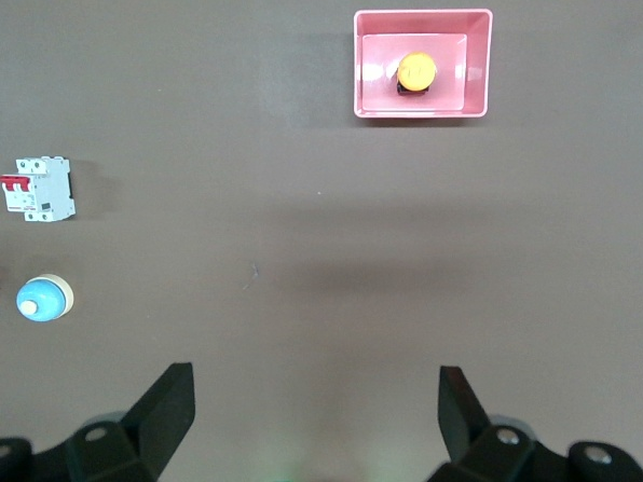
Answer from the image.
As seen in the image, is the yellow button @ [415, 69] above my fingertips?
Yes.

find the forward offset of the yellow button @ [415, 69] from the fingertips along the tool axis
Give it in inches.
11.3 inches.

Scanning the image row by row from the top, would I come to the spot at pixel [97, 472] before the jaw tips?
No.

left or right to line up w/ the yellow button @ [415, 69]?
Right.

